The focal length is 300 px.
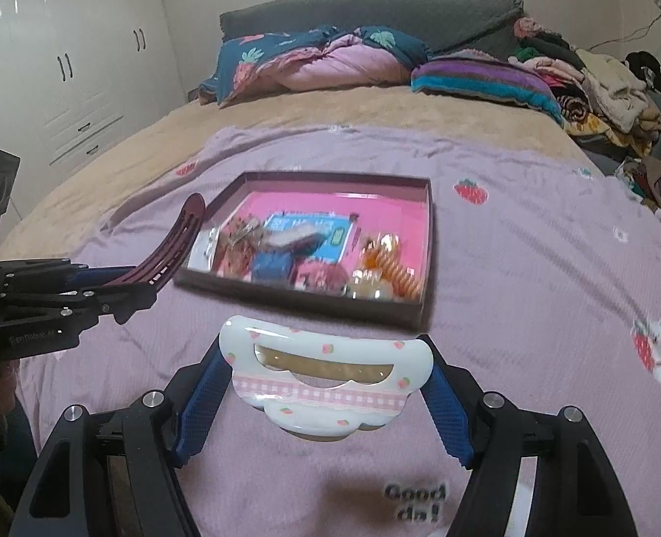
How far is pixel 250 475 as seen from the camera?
18.5cm

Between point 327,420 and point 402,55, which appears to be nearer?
point 327,420

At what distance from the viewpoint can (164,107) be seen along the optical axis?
2.201 m

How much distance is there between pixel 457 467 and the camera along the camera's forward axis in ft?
0.563

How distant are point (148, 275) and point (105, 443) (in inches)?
5.79

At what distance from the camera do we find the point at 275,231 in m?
0.367

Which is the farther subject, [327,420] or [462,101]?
[462,101]

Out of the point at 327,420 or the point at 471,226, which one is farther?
the point at 471,226

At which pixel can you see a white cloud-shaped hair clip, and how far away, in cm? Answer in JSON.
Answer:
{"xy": [326, 382], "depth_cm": 9.7}

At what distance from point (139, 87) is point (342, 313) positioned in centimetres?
280.3

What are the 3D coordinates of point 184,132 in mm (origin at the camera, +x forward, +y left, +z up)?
(979, 560, 526)

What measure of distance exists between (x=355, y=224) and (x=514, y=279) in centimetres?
21.4

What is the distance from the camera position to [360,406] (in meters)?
0.090

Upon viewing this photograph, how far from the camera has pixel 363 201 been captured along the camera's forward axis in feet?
1.425

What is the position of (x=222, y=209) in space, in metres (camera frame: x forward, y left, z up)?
(0.438, 0.167, 0.090)

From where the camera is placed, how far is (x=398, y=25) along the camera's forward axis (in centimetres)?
141.0

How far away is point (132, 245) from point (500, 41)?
2137mm

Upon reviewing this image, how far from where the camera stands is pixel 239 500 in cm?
16.9
